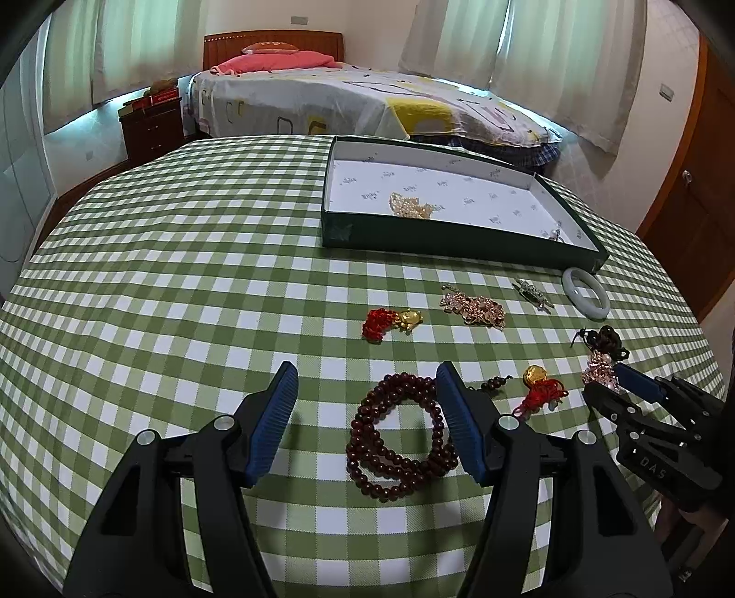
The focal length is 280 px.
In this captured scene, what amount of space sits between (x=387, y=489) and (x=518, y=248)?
22.6 cm

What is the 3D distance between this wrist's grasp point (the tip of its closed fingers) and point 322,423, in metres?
0.039

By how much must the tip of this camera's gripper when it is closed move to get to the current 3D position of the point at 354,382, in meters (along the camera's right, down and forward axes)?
(-0.007, 0.013, 0.023)

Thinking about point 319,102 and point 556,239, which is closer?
point 556,239

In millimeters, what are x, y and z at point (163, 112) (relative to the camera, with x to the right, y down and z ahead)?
(-1356, -1217, 1197)

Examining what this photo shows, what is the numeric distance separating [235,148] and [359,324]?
1.238ft

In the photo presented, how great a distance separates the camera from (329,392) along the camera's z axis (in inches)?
5.83

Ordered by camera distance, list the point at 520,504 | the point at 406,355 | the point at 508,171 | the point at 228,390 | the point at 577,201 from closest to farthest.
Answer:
1. the point at 520,504
2. the point at 228,390
3. the point at 406,355
4. the point at 508,171
5. the point at 577,201

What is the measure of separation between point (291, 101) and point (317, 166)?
52.8cm

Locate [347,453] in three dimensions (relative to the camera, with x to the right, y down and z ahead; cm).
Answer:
(-1.0, 7.7, 12.5)

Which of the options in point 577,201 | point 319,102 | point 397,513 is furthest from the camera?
point 319,102

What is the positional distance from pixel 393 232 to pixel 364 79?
3.005ft

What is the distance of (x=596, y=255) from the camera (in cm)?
24.1

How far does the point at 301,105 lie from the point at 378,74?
99.5 cm

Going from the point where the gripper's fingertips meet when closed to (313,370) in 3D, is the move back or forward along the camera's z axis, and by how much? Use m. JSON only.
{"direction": "forward", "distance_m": 0.025}

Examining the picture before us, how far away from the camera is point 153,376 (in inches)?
5.20

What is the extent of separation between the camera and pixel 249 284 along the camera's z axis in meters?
0.192

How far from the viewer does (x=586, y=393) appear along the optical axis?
0.154 metres

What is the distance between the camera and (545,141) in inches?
43.89

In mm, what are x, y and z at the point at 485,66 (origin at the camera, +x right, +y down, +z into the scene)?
(749, -1472, 1237)

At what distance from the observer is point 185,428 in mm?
118

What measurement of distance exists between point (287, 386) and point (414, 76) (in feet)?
7.548

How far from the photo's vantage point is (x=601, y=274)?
0.276 m

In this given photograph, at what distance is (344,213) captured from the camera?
202 mm

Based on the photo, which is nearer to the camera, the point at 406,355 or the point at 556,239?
the point at 406,355

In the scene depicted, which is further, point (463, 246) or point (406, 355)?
point (463, 246)

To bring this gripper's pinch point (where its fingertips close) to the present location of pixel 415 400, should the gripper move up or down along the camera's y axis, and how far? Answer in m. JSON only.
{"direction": "down", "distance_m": 0.023}
